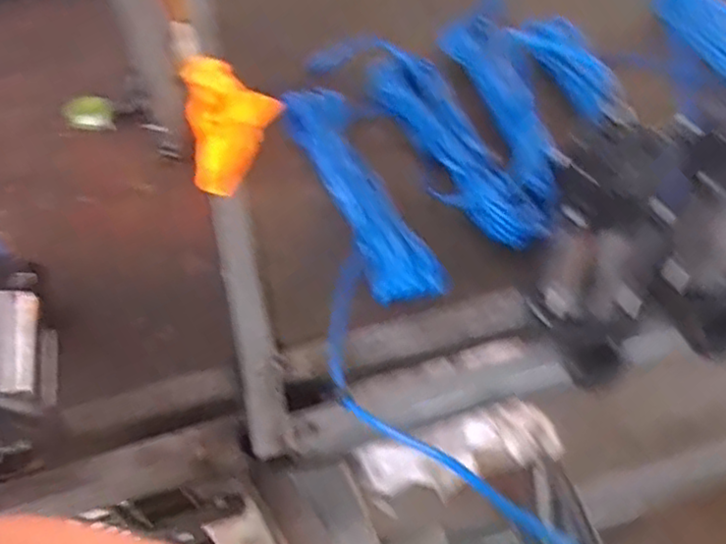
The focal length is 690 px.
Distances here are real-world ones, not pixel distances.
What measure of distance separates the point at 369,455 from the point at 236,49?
2.492 feet

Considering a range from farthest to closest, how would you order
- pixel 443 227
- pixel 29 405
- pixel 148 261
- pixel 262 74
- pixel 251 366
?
pixel 262 74 → pixel 443 227 → pixel 148 261 → pixel 251 366 → pixel 29 405

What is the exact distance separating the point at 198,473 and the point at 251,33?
2.696 feet

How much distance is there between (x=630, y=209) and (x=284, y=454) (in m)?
0.40

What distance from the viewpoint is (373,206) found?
818mm

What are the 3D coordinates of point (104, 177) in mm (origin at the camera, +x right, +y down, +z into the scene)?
(-339, -125, 914)

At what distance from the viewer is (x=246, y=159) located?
91.4cm

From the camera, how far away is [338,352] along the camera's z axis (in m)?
0.74

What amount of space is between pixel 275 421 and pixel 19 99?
75.0 cm

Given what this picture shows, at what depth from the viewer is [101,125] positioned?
101.4 centimetres

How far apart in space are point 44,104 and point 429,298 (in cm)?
75.3

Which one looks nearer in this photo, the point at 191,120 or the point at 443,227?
the point at 191,120

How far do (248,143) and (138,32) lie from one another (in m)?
0.32

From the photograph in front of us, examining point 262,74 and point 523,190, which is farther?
point 262,74

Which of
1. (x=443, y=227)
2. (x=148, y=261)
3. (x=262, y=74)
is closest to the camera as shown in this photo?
(x=148, y=261)

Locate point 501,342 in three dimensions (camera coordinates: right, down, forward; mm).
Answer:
(151, 77, 746)

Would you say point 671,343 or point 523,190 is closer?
point 671,343

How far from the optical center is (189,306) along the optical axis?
0.86 metres

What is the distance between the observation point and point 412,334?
0.75 metres

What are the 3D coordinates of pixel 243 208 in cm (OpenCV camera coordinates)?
(-15.1, -8.0, 87.3)

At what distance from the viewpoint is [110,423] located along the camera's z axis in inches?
28.18

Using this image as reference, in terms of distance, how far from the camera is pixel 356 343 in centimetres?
74.0

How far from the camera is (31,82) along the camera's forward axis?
1.10 meters
